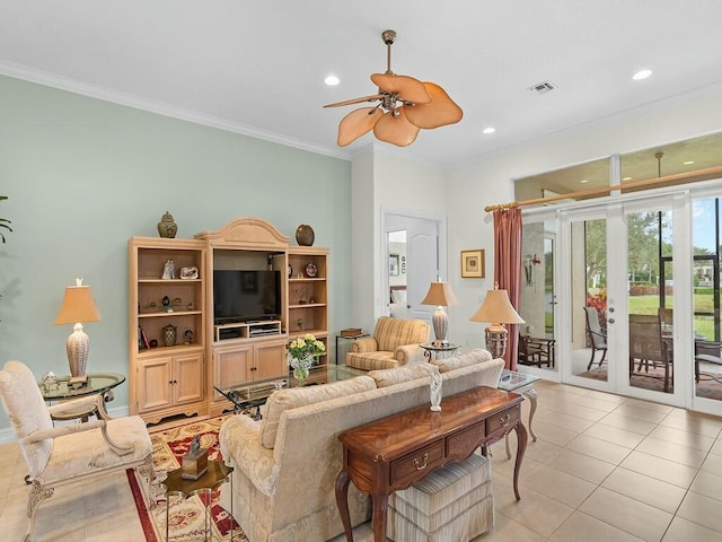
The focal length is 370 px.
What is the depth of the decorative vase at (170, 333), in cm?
407.8
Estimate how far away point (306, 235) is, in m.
5.07
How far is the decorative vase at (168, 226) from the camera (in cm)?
397.5
